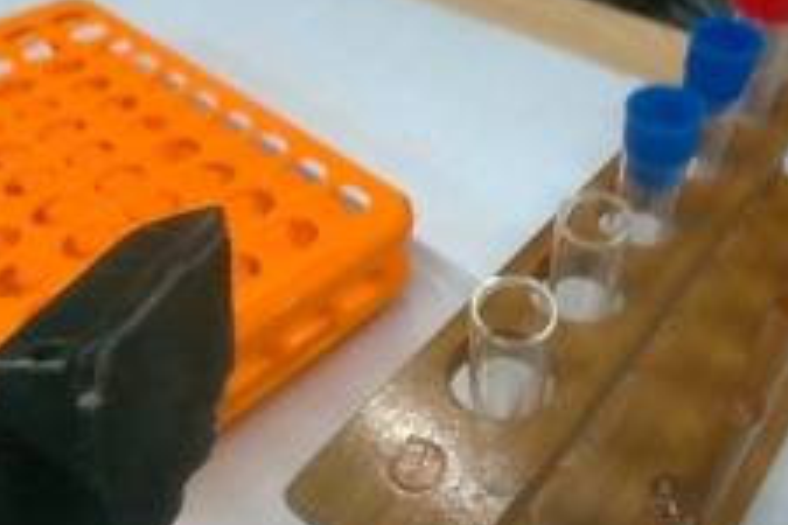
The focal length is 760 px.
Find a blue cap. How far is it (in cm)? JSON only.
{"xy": [726, 47], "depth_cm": 17.5}
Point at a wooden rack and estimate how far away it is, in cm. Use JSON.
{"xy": [509, 519], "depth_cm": 13.2}
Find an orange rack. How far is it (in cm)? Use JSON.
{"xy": [40, 134], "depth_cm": 28.4}
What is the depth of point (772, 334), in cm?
17.8
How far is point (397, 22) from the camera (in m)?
0.445
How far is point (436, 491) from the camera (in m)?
0.133
